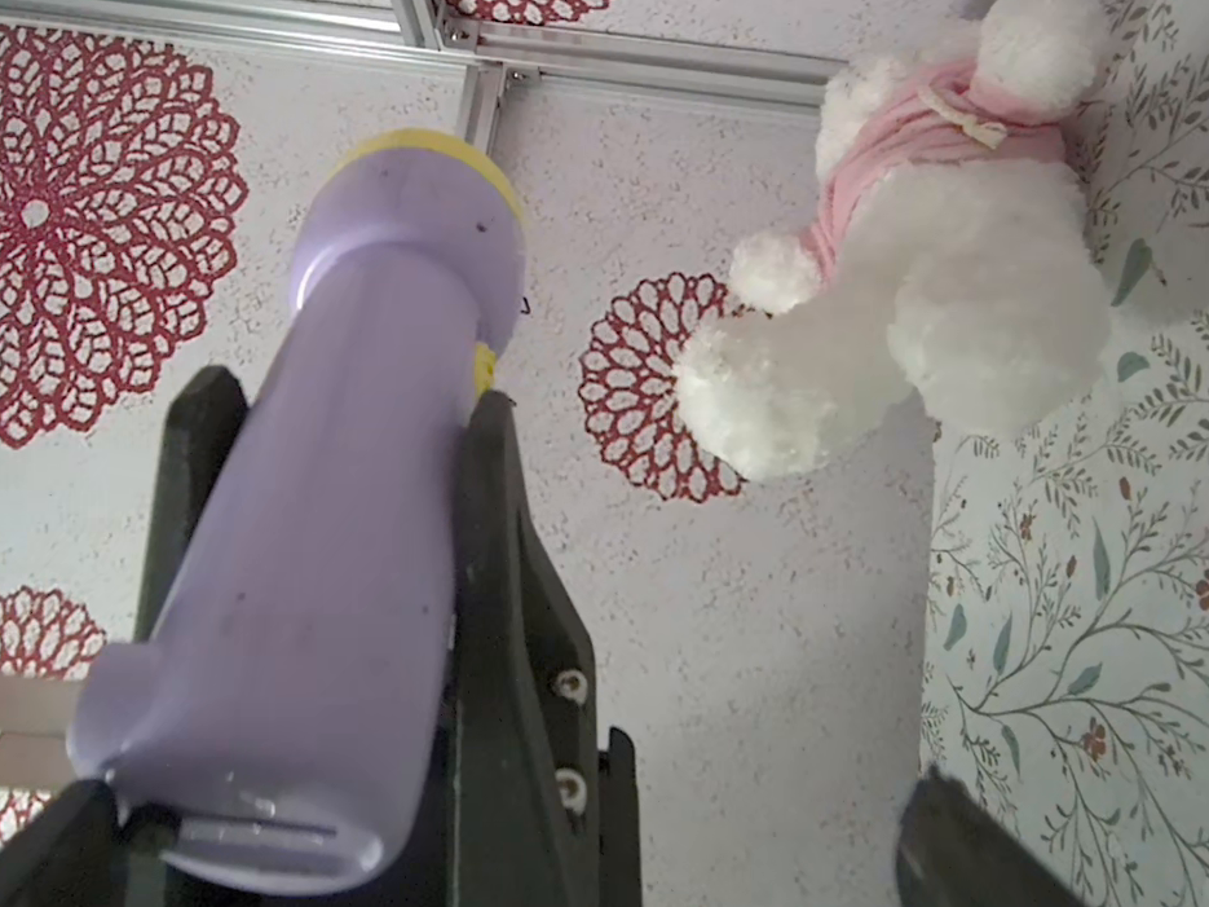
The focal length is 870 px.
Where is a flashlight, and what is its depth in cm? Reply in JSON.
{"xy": [331, 494], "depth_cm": 11.0}
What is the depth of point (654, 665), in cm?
63.4
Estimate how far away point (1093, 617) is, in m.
0.369
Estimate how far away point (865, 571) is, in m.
0.633
